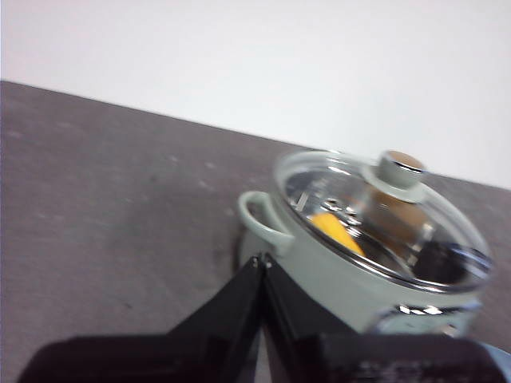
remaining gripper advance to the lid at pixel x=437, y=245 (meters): 0.264
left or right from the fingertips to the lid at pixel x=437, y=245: right
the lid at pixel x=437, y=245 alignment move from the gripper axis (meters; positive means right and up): [0.206, -0.137]
